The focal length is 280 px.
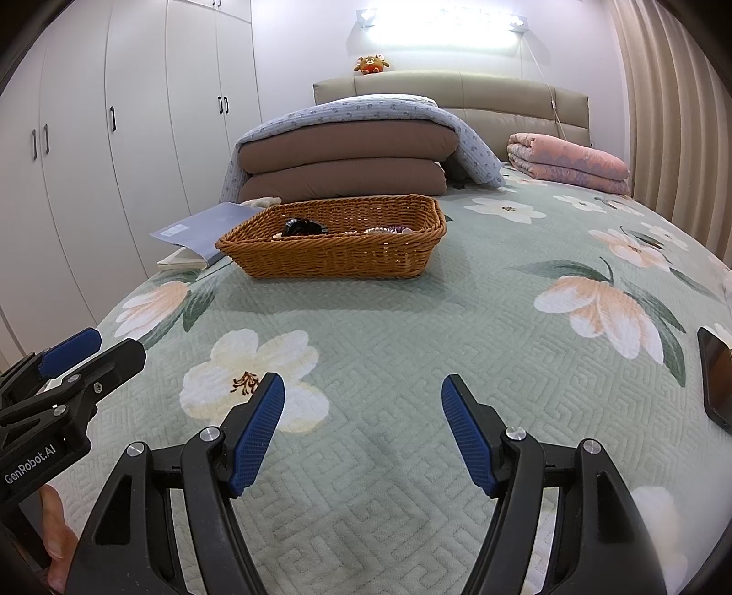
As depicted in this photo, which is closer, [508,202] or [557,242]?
[557,242]

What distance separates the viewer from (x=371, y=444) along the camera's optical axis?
0.158 m

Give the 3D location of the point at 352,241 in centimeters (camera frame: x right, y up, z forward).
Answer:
(-1.2, 6.3, 27.6)

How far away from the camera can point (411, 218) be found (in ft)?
1.366

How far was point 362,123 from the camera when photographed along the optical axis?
62.9 centimetres

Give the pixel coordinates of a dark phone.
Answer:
(716, 375)

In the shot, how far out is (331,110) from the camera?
612mm

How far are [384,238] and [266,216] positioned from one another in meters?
0.256

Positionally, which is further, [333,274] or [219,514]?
[333,274]

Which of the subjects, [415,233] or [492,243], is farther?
[492,243]

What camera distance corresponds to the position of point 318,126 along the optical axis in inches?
25.16

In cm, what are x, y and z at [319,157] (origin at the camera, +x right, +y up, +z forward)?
(-12.3, 39.6, 67.8)

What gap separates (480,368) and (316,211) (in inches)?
14.07

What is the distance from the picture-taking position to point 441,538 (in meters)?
0.103

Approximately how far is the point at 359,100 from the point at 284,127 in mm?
216

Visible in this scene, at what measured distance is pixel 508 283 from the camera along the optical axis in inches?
11.46

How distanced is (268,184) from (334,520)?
0.795 meters

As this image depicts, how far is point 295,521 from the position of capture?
0.117 meters
